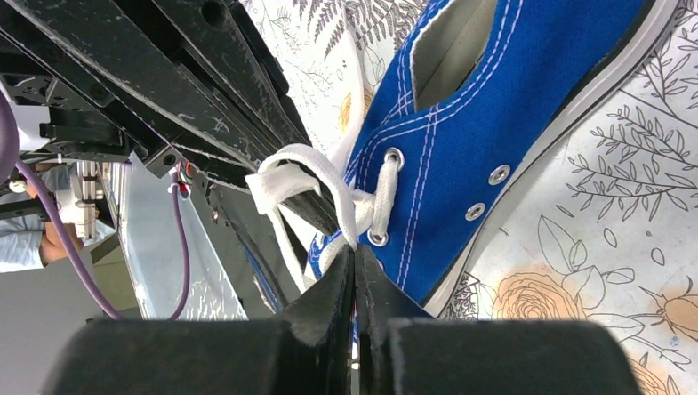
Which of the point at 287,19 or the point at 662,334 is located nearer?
the point at 662,334

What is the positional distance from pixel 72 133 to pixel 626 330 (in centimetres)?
43.7

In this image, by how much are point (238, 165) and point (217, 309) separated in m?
0.34

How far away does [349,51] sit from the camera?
24.5 cm

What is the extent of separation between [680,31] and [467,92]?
7.4 centimetres

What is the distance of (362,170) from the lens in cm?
15.7

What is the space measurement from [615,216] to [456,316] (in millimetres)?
91

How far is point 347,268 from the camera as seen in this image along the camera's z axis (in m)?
0.12

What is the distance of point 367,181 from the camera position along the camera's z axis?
15.5cm

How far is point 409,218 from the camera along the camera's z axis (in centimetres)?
14.7

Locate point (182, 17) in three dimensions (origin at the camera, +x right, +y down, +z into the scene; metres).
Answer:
(-0.052, -0.056, 0.121)

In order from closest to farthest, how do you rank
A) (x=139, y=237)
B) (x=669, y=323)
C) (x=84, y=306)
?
1. (x=669, y=323)
2. (x=139, y=237)
3. (x=84, y=306)

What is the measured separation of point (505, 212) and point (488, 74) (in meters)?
0.08

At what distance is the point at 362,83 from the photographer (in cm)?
23.8

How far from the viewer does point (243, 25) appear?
160mm

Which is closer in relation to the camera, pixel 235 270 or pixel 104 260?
pixel 235 270

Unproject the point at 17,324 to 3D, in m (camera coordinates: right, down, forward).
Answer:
(-1.693, 0.648, 1.969)

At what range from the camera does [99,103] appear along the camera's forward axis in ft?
0.47

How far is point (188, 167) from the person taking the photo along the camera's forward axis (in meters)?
0.47

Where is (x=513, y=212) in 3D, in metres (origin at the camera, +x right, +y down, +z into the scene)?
(0.074, 0.007, 0.170)

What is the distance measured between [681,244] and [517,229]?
58 mm

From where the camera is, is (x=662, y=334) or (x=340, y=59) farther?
(x=340, y=59)

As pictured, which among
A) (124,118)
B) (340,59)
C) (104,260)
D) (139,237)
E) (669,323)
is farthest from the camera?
(104,260)
